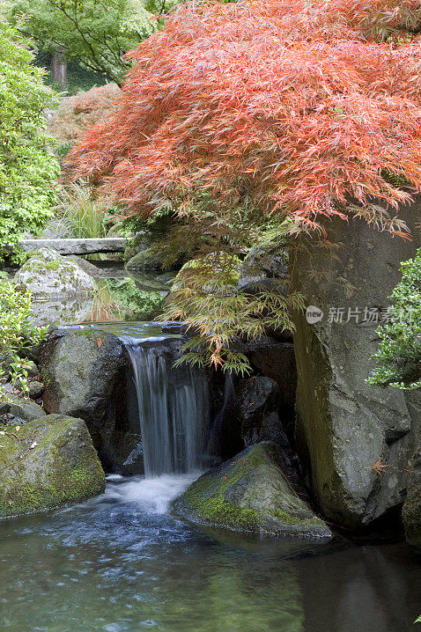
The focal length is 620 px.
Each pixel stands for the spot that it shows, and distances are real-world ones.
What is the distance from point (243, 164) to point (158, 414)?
10.1 feet

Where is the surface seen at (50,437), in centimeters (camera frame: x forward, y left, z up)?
(499, 129, -99)

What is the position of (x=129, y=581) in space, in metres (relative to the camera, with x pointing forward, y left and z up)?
(3.69, 0.49, -1.59)

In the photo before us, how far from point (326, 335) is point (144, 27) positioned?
1353 centimetres

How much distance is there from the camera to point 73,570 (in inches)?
151

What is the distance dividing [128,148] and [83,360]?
7.19 feet

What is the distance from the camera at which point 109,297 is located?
1080cm

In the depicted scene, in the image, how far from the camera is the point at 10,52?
30.1 ft

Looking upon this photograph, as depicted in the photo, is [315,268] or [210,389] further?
[210,389]

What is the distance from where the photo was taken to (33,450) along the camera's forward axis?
16.2ft

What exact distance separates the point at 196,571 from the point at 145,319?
5.01m

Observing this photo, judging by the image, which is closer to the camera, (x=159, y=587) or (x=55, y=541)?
(x=159, y=587)

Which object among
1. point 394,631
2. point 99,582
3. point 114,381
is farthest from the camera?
point 114,381

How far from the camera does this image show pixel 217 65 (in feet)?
12.2

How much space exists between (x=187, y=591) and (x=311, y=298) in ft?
7.04

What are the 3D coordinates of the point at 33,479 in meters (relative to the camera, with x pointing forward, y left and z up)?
(4.82, 1.38, -1.28)

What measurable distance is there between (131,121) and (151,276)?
29.5 ft

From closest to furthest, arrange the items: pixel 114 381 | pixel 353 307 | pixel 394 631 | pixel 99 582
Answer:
pixel 394 631 → pixel 99 582 → pixel 353 307 → pixel 114 381

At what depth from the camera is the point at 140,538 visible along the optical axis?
4344mm

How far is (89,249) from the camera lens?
594 inches

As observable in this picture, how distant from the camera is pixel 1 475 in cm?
477

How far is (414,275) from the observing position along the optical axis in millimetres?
3676
